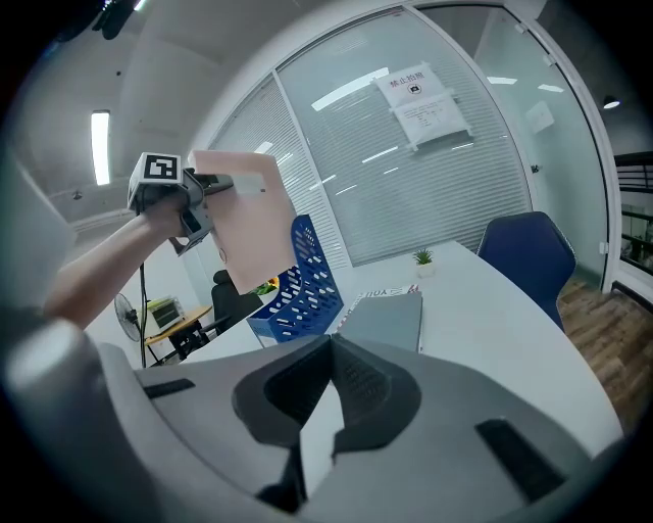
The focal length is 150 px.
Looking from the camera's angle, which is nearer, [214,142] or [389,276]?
[389,276]

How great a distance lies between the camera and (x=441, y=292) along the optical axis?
0.332 metres

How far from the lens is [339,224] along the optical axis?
86.9cm

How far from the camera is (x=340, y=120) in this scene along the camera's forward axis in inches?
26.78

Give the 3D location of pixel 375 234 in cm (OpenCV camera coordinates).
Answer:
(25.1, -14.0, 80.1)

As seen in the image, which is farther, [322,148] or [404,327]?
[322,148]

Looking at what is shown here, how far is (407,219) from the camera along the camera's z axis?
2.335 feet

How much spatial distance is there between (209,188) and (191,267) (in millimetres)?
2842

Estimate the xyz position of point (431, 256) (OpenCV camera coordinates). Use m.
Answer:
(0.422, -0.015, 0.571)

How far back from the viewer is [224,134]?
3.477 ft

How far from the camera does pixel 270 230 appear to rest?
0.331 metres

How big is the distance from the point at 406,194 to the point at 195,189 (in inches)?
31.48

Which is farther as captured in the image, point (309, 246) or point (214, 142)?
point (214, 142)

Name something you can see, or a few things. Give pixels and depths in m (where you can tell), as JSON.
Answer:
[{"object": "file holder", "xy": [301, 281]}, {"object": "folder", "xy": [240, 220], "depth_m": 0.278}]

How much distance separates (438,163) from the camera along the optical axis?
0.572 meters

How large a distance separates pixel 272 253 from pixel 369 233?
61.3cm

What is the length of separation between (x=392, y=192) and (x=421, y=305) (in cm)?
63.2

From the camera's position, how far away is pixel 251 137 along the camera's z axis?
0.946m
